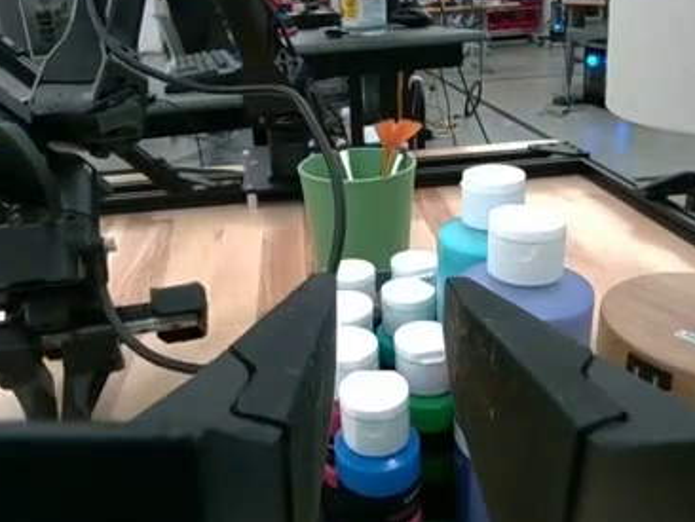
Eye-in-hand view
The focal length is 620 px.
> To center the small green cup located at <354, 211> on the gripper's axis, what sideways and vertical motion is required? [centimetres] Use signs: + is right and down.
0.1, 10.6
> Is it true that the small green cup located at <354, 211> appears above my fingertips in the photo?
yes
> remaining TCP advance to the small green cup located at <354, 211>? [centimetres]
30.2
